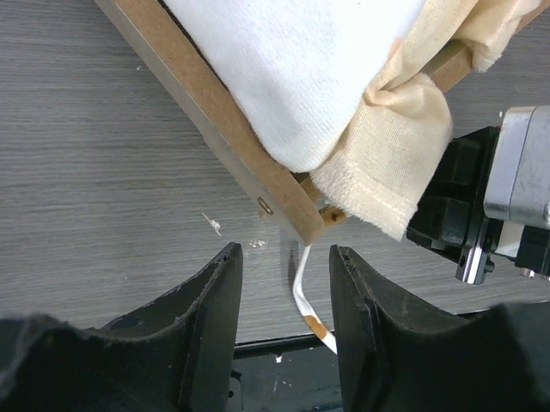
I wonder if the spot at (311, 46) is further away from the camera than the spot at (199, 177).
no
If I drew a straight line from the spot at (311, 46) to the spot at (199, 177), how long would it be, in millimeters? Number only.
185
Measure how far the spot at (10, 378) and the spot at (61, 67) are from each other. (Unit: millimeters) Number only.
285
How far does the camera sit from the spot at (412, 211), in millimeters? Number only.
158
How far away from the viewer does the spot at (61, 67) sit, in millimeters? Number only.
263
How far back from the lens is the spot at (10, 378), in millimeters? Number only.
32
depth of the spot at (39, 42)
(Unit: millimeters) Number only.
259
